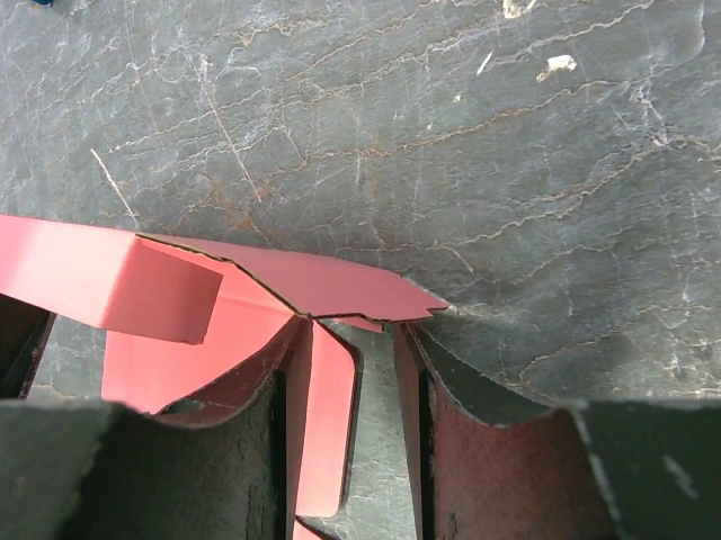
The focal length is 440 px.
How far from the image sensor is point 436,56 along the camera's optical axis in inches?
5.90

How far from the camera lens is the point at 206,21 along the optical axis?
0.211 metres

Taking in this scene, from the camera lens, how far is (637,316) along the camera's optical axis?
0.388ft

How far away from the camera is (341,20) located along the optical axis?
0.170 m

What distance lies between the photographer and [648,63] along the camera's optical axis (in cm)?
11.8

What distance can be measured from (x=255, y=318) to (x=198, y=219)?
59 millimetres

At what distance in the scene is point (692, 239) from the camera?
0.112 meters

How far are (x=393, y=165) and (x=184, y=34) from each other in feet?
0.469

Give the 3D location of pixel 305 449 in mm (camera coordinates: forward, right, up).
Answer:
(171, -21, -70)

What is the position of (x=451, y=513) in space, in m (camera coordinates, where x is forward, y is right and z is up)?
(0.071, 0.015, -0.040)

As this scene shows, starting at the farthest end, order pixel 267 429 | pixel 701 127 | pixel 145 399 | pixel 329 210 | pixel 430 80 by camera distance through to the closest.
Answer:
pixel 145 399 → pixel 329 210 → pixel 430 80 → pixel 701 127 → pixel 267 429

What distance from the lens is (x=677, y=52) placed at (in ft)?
0.378

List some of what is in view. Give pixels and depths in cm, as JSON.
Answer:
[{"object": "box", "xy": [147, 287], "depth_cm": 10.4}]

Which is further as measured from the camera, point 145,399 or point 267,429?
point 145,399

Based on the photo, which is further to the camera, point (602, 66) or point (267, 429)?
point (602, 66)

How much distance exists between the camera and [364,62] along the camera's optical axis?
16.4cm

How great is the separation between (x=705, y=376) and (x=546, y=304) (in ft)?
0.135

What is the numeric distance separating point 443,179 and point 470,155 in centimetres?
1.1
